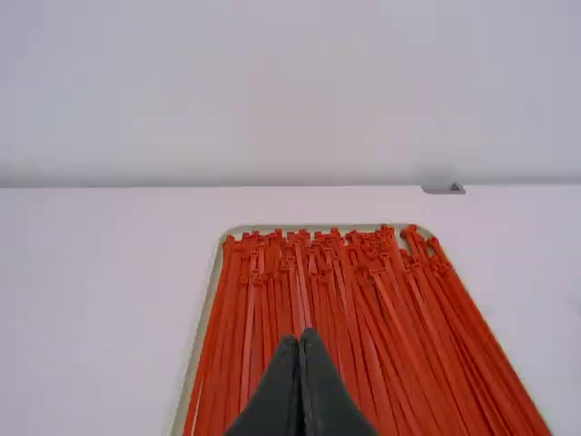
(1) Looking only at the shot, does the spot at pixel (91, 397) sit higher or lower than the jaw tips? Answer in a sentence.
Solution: In the shot, the spot at pixel (91, 397) appears lower than the jaw tips.
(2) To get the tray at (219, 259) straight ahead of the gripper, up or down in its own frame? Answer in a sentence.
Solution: For pointing at the tray at (219, 259), the required vertical shift in the tool frame is down.
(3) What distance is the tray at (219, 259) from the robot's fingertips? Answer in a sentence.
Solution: Right now, the tray at (219, 259) is 32 centimetres from the gripper tips.
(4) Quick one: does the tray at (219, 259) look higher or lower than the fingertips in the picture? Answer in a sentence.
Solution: In the picture, the tray at (219, 259) appears higher than the fingertips.
